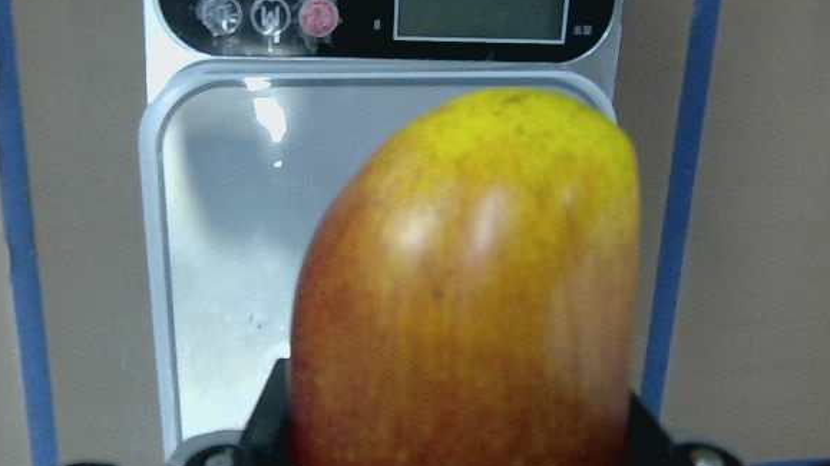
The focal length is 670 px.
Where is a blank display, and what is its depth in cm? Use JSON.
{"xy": [485, 7], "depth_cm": 22.7}
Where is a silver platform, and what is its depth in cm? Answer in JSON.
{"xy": [214, 261], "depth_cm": 24.4}
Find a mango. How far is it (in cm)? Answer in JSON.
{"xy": [473, 304], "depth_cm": 10.3}
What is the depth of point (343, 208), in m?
0.118
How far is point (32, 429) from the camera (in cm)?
26.2
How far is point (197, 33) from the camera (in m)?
0.221
